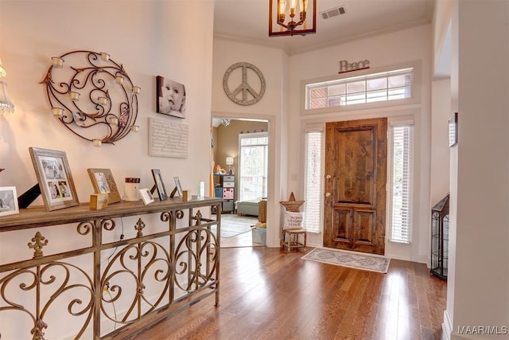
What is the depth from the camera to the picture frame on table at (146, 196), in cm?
202.5
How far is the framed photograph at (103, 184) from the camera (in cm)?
193.7
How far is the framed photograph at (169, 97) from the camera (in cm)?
254.5
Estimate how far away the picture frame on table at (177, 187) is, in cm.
250.4
